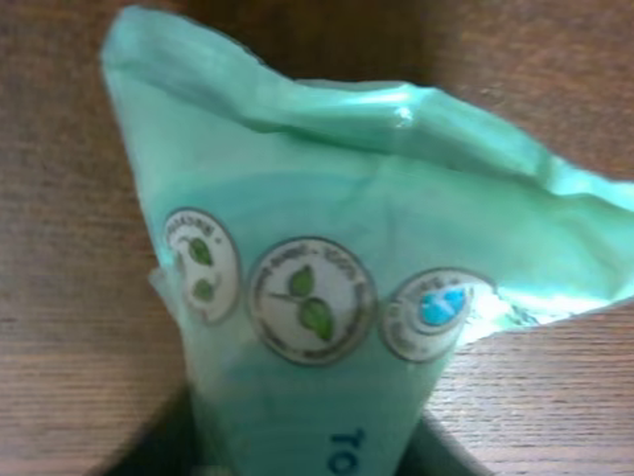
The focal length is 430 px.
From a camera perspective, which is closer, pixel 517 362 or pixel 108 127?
pixel 108 127

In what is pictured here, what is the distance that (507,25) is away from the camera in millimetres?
79

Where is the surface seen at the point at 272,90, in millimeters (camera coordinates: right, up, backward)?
(-7, 24, -69)

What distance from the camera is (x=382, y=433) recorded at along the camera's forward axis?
0.210 feet

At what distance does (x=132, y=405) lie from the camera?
99mm

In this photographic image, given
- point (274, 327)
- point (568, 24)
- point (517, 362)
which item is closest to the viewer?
point (274, 327)

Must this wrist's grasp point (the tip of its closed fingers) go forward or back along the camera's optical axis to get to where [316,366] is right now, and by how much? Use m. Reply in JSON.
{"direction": "back", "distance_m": 0.034}

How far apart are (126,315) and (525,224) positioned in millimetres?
82

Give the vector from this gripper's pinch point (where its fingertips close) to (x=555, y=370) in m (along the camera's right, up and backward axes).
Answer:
(0.073, -0.003, -0.030)

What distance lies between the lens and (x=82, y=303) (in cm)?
8.5

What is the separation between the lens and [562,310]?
9.6 centimetres

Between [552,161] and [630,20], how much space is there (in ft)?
0.094

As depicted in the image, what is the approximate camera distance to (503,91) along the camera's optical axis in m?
0.084

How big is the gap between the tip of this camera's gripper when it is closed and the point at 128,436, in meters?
0.044

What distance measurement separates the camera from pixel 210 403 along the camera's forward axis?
0.216ft

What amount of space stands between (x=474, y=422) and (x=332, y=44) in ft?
0.364

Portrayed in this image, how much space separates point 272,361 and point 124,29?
5.6cm

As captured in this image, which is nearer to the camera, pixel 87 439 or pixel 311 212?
pixel 311 212

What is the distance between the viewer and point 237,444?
0.063 meters

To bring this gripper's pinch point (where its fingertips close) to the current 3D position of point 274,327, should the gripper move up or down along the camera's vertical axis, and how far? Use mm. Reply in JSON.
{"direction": "up", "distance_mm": 22}

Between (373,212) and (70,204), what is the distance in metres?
0.055

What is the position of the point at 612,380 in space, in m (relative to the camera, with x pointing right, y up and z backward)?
(0.087, -0.042, -0.132)

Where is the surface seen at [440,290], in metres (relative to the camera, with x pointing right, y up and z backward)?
(0.018, -0.008, -0.066)

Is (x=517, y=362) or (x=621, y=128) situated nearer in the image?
(x=621, y=128)

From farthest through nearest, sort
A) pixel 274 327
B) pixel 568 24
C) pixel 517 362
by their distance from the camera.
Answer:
pixel 517 362
pixel 568 24
pixel 274 327

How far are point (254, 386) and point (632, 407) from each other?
13.7 cm

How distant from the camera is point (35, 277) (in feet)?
0.262
